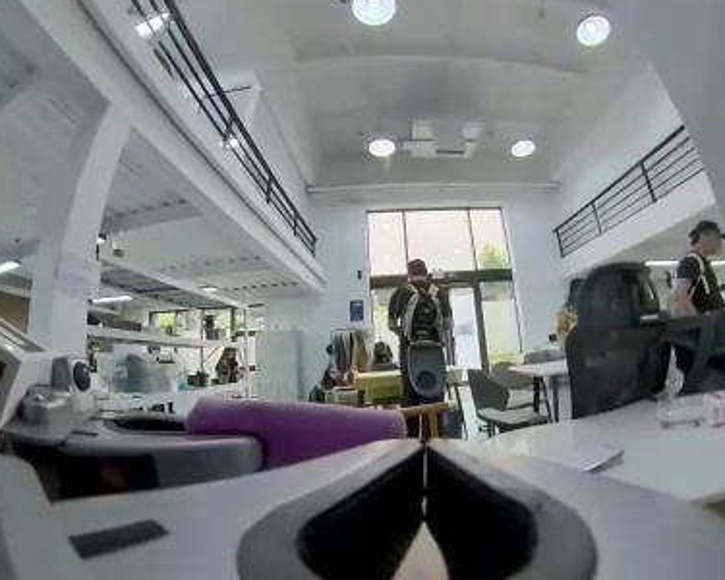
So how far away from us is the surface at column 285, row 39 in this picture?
355.1 centimeters
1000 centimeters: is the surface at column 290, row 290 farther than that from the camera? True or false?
false
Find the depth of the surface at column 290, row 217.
489.8 centimeters
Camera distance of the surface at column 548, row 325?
487.4 centimeters
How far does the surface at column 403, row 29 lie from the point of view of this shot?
334.3 centimeters
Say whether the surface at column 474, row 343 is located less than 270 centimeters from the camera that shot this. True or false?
false
